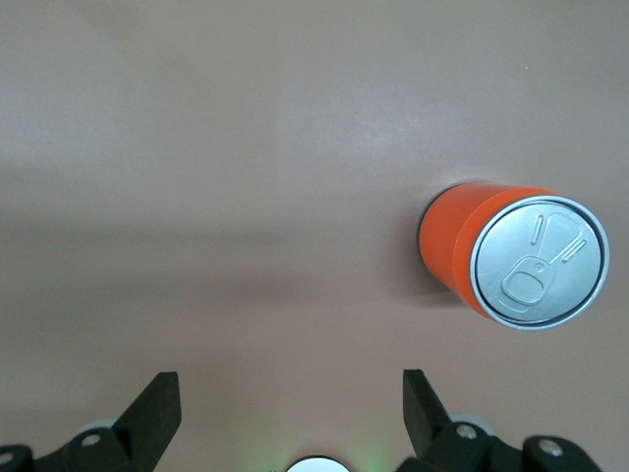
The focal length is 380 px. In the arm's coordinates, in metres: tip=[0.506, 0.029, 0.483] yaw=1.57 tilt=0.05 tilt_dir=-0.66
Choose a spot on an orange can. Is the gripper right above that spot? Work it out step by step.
Orange can: at (521, 251)
Spot straight below the gripper: (317, 227)
Offset right in the image ≈ 0.242 m
Offset up in the image ≈ -0.003 m
Image right, in the arm's axes = (cos(yaw), sin(yaw)) = (cos(1.57), sin(1.57)) = (0.001, 1.000)
Image up, in the arm's axes = (-sin(yaw), cos(yaw)) = (-1.000, 0.001)
Move = offset right × image right + offset up × image up = 0.242 × (0.001, 1.000) + (-0.003) × (-1.000, 0.001) = (0.003, 0.242) m
New position = tip + move = (0.506, 0.029) + (0.003, 0.242) = (0.509, 0.271) m
Length of the move = √(0.003² + 0.242²) = 0.242 m
Lined up (within 0.02 m)? 0.242 ≥ 0.02, so no
